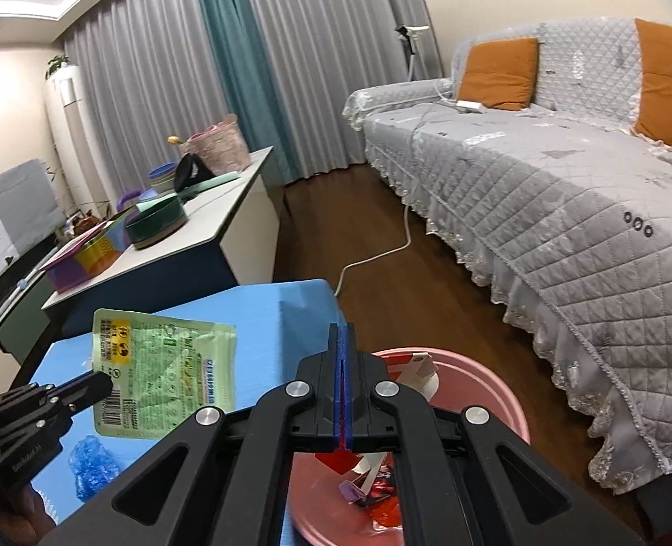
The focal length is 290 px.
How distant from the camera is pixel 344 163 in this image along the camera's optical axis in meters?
2.18

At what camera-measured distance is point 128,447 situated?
232 mm

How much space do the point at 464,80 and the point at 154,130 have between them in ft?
7.31

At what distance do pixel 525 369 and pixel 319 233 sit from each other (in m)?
1.04

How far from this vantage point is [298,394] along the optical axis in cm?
7.3

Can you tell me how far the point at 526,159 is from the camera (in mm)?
389

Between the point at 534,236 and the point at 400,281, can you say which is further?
the point at 400,281

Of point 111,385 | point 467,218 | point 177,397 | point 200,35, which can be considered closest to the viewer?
point 111,385

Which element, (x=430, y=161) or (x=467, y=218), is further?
(x=430, y=161)

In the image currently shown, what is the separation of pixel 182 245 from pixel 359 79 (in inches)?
80.42

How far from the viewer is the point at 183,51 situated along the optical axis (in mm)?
1484

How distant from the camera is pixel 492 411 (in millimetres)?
252

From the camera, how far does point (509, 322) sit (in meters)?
0.54

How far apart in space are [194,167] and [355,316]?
66.9cm

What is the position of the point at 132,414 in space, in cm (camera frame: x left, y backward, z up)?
(14.1, -14.5, -9.9)

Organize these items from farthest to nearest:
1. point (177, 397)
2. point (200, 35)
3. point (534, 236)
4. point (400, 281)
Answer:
1. point (200, 35)
2. point (400, 281)
3. point (534, 236)
4. point (177, 397)

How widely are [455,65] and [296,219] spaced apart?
4.631 feet

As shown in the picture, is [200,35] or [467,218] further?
[200,35]

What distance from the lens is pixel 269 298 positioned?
42.0cm

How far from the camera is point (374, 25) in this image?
1.60 m

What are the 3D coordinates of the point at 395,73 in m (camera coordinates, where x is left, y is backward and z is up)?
(-0.460, -1.836, 1.566)

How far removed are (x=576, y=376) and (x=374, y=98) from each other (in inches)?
65.18

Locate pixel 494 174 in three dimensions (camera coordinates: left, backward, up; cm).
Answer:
(-30.7, -47.7, 18.9)
